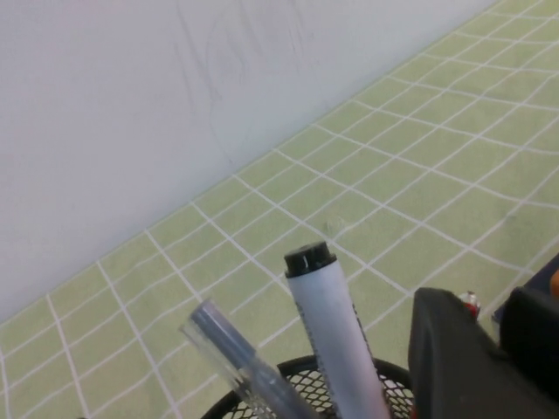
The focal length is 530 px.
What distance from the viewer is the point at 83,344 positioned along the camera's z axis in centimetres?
38.9

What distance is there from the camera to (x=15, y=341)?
425 millimetres

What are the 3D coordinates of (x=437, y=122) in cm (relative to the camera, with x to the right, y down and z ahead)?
(13.4, -7.8, 43.9)

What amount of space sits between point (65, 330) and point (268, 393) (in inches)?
11.88

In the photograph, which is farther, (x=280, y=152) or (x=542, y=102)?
(x=280, y=152)

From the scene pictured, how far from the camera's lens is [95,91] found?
1.420 ft

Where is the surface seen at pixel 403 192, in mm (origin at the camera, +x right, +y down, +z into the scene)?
(94, -17, 383)

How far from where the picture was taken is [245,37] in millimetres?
478

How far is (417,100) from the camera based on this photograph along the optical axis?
0.48 m

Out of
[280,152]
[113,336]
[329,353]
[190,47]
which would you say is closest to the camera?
[329,353]

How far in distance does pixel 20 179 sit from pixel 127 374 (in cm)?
19.2

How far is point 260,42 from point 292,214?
0.17 meters

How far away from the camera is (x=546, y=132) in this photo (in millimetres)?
374

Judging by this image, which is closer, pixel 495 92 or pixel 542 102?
pixel 542 102

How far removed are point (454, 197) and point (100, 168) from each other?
0.29m

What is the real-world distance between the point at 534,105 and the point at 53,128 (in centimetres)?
37.5

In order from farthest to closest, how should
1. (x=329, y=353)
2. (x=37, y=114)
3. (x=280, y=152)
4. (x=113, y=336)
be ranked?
1. (x=280, y=152)
2. (x=37, y=114)
3. (x=113, y=336)
4. (x=329, y=353)

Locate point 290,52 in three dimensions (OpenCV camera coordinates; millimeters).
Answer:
(15, -156, 504)

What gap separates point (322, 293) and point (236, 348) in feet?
0.11

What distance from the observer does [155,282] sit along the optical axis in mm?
416

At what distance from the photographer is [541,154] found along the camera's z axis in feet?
1.17

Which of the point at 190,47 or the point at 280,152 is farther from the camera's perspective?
the point at 280,152

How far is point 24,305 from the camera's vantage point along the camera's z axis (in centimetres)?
46.7
